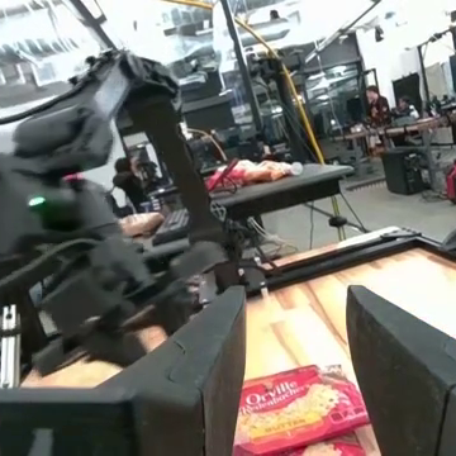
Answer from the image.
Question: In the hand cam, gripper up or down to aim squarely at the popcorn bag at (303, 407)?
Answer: down

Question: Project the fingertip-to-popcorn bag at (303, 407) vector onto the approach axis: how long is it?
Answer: 20.1 centimetres

